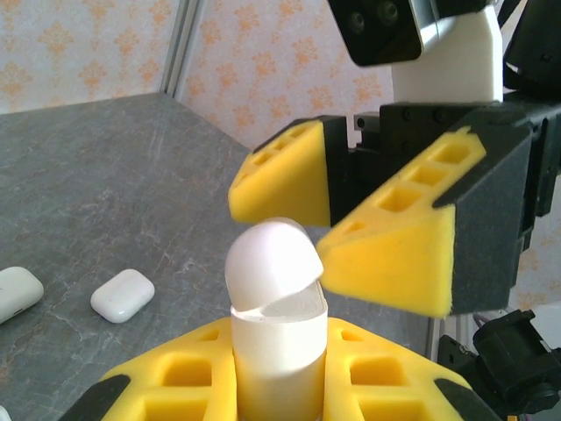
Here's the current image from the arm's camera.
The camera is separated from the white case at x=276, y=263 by 7.0 cm.
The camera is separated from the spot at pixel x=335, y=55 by 65.1 cm.
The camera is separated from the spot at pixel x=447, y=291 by 9.4 cm.
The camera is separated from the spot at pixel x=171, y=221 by 48.6 cm.
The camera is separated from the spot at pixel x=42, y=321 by 31.7 cm.
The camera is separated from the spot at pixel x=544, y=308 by 37.3 cm.
